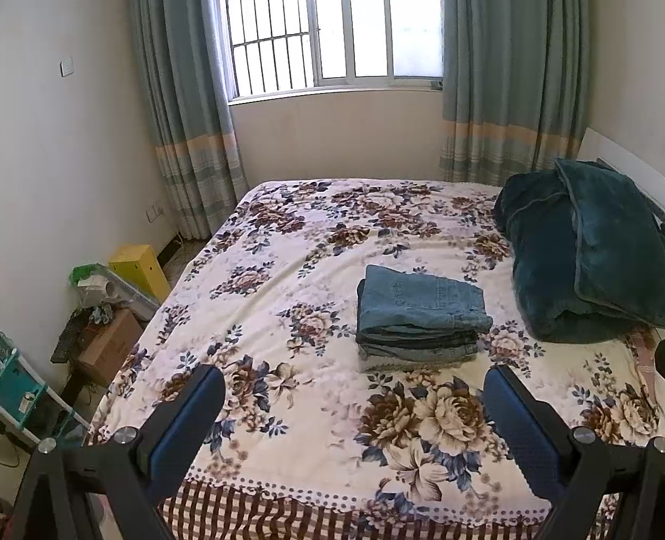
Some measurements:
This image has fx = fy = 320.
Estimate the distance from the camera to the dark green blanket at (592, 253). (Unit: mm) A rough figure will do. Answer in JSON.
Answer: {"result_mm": 667}
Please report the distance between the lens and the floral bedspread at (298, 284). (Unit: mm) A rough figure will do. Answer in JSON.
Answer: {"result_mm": 1090}
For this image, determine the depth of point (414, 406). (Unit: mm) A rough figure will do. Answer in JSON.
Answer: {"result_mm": 715}
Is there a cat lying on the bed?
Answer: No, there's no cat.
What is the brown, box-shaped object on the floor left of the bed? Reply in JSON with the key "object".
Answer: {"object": "cardboard box"}
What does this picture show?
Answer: A bedroom seen from between two dark gripper fingers, with folded denim and a thick teal blanket on a flower-patterned bed in front of a curtained window.
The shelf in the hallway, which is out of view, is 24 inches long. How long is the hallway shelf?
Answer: The hallway shelf is 24 inches long.
